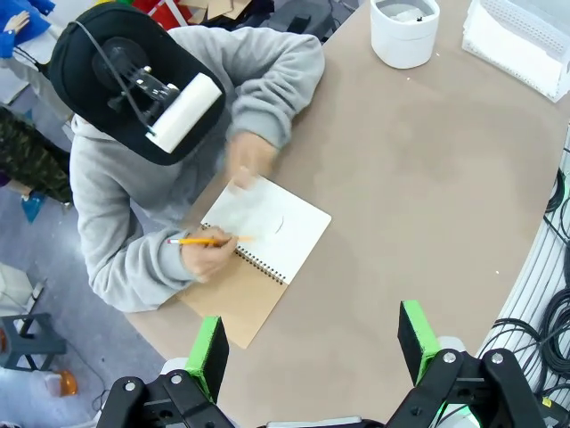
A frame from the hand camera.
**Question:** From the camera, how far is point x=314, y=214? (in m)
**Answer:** Estimated at 0.570 m.

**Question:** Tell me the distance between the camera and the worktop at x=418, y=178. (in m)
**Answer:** 0.549 m.

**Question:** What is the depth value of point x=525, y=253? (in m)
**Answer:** Around 0.470 m.

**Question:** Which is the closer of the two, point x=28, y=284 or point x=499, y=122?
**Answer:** The nearer one is point x=499, y=122.

